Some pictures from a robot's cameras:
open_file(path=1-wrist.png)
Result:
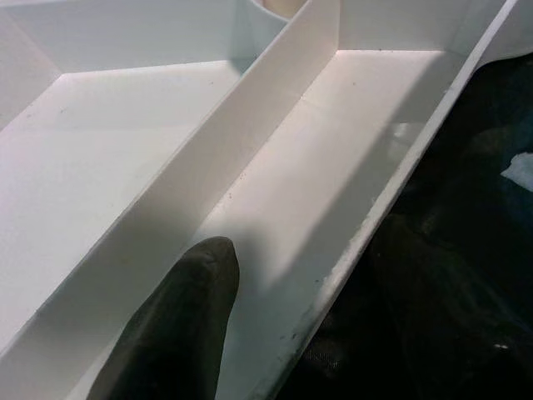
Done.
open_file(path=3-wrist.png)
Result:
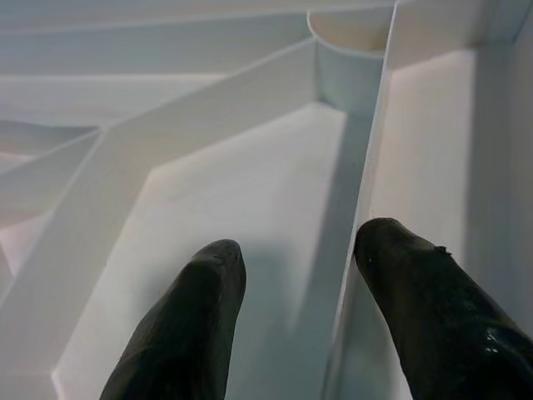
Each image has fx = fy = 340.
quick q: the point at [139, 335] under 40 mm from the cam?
no
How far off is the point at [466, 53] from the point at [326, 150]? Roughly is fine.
about 87 mm
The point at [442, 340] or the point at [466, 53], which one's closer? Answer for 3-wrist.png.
the point at [442, 340]
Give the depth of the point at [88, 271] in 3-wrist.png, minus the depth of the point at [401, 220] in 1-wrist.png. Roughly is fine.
88 mm
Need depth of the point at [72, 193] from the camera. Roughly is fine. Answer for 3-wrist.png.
about 168 mm
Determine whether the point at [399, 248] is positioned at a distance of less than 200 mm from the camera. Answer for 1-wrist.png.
yes
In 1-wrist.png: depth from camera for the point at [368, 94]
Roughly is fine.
about 151 mm
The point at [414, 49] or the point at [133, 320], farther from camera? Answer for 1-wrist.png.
the point at [414, 49]
